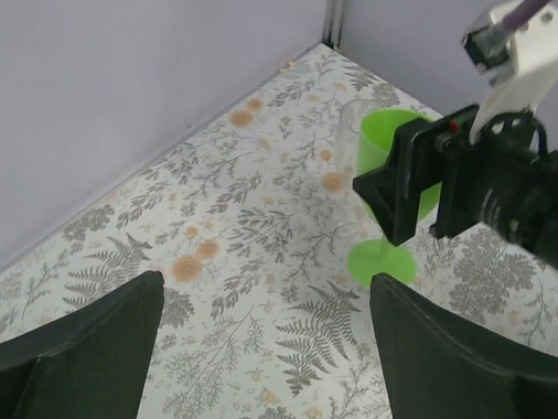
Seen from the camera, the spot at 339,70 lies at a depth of 32.4 inches.
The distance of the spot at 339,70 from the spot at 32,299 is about 25.3 inches.
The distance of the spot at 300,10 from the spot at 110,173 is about 17.2 inches.
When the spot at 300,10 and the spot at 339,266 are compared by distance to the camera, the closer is the spot at 339,266.
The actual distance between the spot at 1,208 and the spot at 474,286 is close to 25.2 inches.
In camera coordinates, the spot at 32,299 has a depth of 22.5 inches.
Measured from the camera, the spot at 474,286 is 23.2 inches away.
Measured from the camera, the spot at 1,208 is 21.5 inches away.
